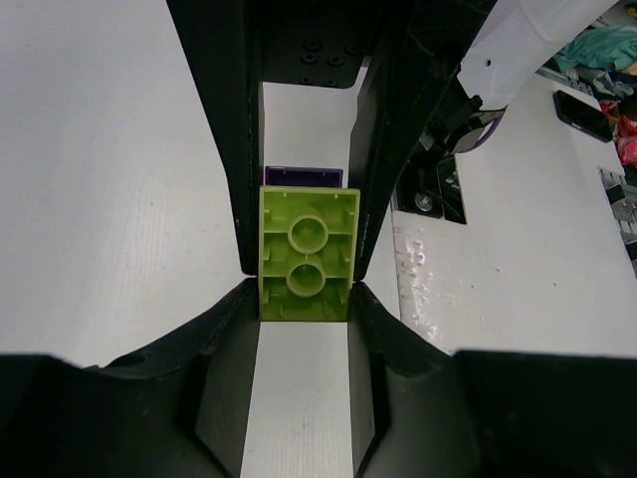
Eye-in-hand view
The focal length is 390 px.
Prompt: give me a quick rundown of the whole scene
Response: Black gripper fingers at the bottom hold a lime green brick, with its hollow side facing the camera, and a second pair of black fingers reaches down to it from above. A purple piece shows just behind the brick, over a plain whitish surface. Off to the right there's part of a white robot arm, a black phone-like object and some colorful clutter.

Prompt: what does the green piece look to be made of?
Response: molded plastic

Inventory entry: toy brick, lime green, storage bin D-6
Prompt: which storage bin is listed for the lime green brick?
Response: It's listed under storage bin D-6.

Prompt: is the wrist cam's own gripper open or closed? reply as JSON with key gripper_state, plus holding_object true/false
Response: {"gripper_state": "closed", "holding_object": true}

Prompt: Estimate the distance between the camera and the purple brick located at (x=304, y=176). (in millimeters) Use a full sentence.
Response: In camera coordinates, the purple brick located at (x=304, y=176) has a depth of 154 millimeters.

